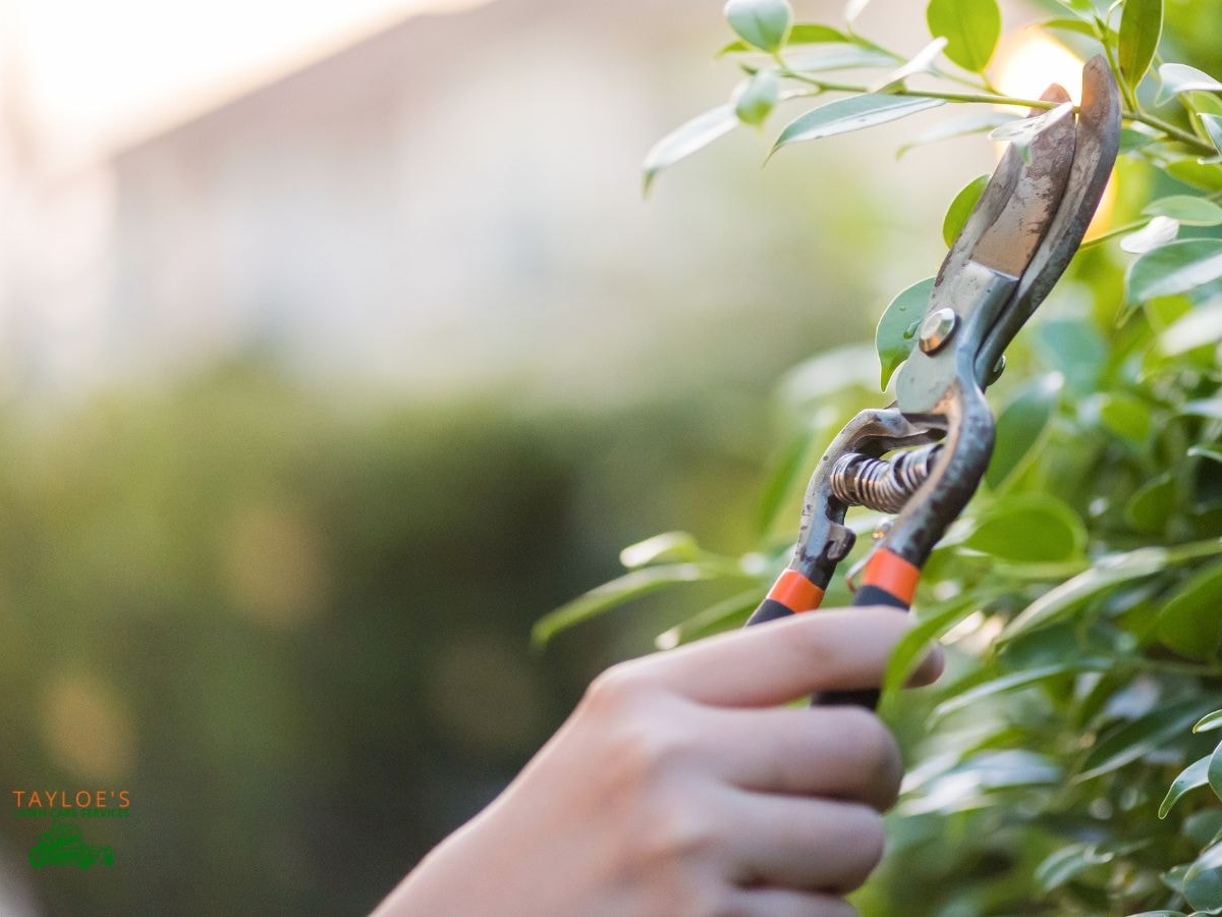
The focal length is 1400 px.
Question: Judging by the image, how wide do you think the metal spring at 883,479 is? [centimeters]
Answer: It's about 1.4 centimeters across.

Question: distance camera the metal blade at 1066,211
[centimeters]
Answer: It's roughly 36.1 centimeters from the lens.

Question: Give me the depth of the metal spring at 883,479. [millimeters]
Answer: It's about 354 millimeters away.

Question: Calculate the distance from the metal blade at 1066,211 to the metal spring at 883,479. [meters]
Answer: About 0.084 meters apart.

